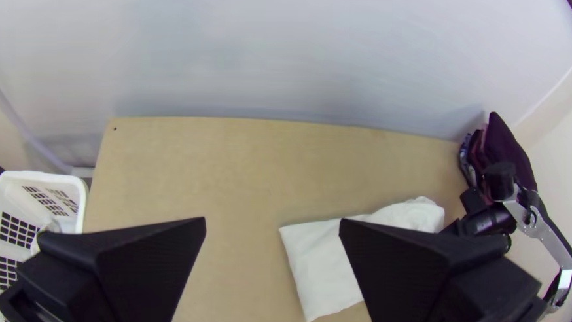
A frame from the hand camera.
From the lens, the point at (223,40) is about 32.1 cm away.
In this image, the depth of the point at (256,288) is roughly 29.8 cm.
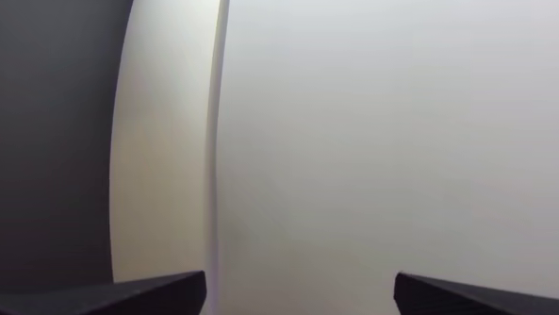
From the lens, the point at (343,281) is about 66.5 cm away.
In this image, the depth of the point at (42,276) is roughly 85.1 cm.
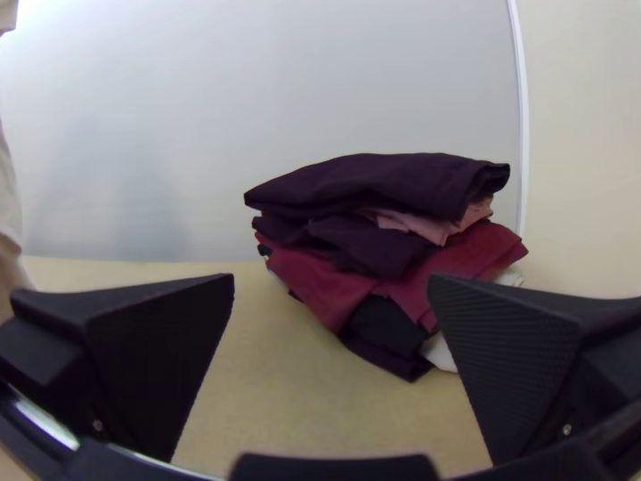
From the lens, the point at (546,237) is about 57.9 cm away.
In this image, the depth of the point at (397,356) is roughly 26.4 cm.
